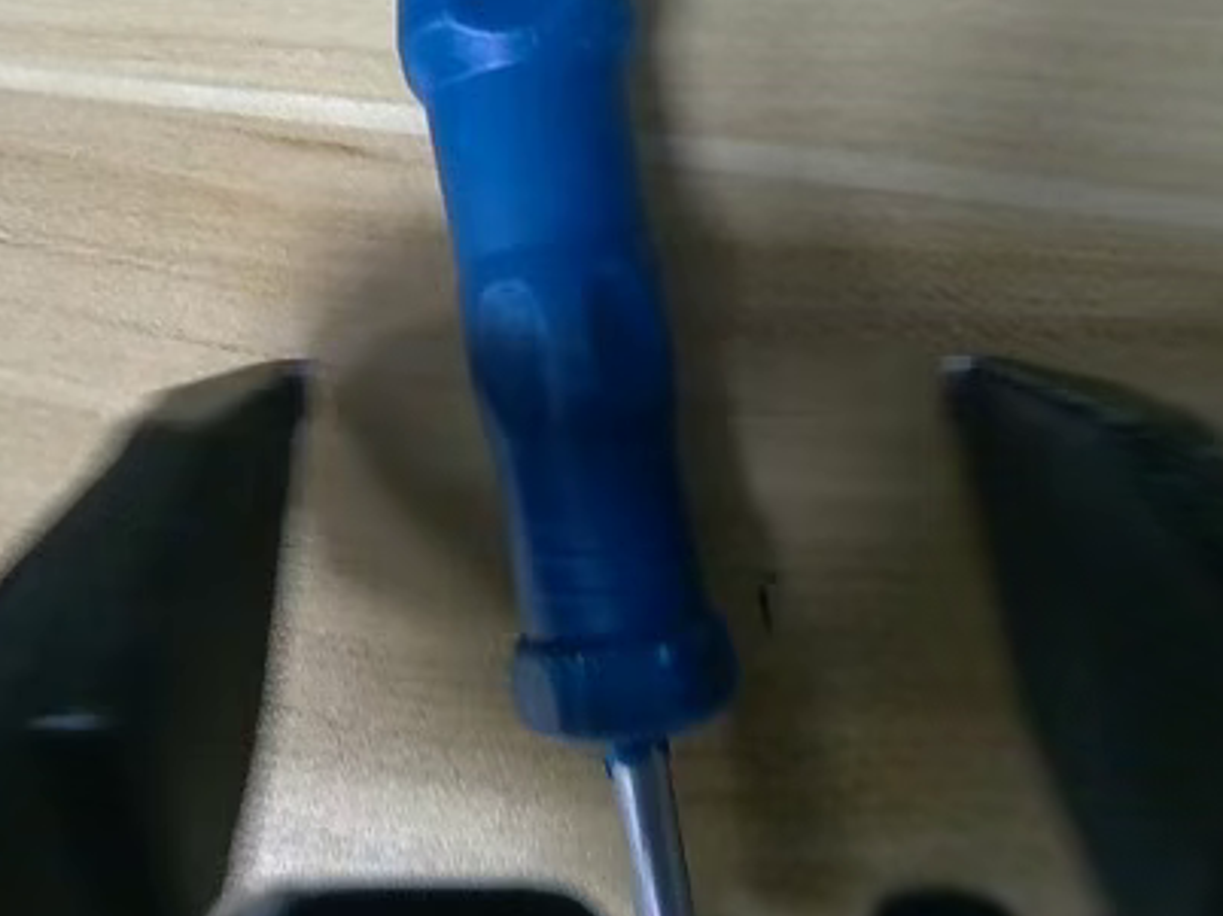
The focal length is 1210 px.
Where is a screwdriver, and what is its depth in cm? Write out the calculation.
Location: (552, 342)
Edges: (465, 358), (669, 321)
Span in the image = sqrt((669 - 465)^2 + (358 - 321)^2) = 207 px
Physical span ≈ 1.8 cm
Depth = focal length * physical span / span in the image = 1210 * 1.8 / 207 = 10.5 cm
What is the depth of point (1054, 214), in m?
0.113
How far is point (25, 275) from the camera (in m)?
0.125
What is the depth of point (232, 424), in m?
0.087
